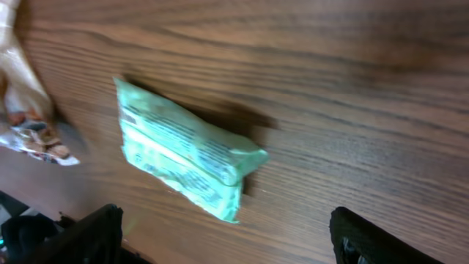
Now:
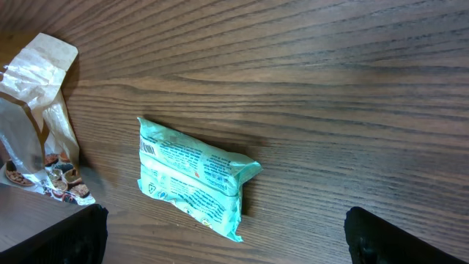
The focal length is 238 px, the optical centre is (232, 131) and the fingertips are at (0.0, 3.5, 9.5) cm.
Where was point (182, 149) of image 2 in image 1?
[171, 127]
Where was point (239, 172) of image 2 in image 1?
[241, 162]
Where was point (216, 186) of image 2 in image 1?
[212, 172]
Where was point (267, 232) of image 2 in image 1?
[267, 212]
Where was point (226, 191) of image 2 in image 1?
[224, 180]
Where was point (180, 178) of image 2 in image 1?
[170, 156]
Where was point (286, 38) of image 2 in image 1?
out of view
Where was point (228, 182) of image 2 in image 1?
[227, 172]
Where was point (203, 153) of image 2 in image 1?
[197, 134]
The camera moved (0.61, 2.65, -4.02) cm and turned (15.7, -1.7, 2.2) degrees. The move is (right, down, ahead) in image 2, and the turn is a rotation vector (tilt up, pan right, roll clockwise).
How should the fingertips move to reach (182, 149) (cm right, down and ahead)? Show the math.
In image 1: (171, 127)
Lens distortion: small
Corrected for the turn = (171, 127) rotated by (-15.7, 1.7, -2.2) degrees = (178, 196)
Shift in y = 196 - 149 = 47 px
Pixels from centre = 196 - 131 = 65 px
Depth = (focal length * move down - pixels from centre * move ahead) / shift = (238 * 2.65 - 65 * (-4.02)) / 47 = (630.7 - (-261.3)) / 47 = 892 / 47 = 19.0 cm
Right of the camera = (x - centre x) * depth / focal length = (182 - 232) * 19.0 / 238 = -4.0 cm
Down from the camera = (y - centre y) * depth / focal length = (149 - 131) * 19.0 / 238 = 1.4 cm
Offset = (right, down, depth) - fingertips = (-4.0, 1.4, 19.0) - (0.0, 3.5, 9.5) = (-4.0, -2.1, 9.5) cm
Between the fingers? no
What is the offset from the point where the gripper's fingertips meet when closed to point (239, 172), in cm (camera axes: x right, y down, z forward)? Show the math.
In image 1: (241, 162)
Lens distortion: small
Corrected for the turn = (241, 162) rotated by (-15.7, 1.7, -2.2) degrees = (252, 232)
Shift in y = 232 - 172 = 60 px
Pixels from centre = 232 - 131 = 101 px
Depth = (focal length * move down - pixels from centre * move ahead) / shift = (238 * 2.65 - 101 * (-4.02)) / 60 = (630.7 - (-406.02)) / 60 = 1036.72 / 60 = 17.3 cm
Right of the camera = (x - centre x) * depth / focal length = (239 - 232) * 17.3 / 238 = 0.5 cm
Down from the camera = (y - centre y) * depth / focal length = (172 - 131) * 17.3 / 238 = 3.0 cm
Offset = (right, down, depth) - fingertips = (0.5, 3.0, 17.3) - (0.0, 3.5, 9.5) = (0.5, -0.5, 7.8) cm
Between the fingers? no
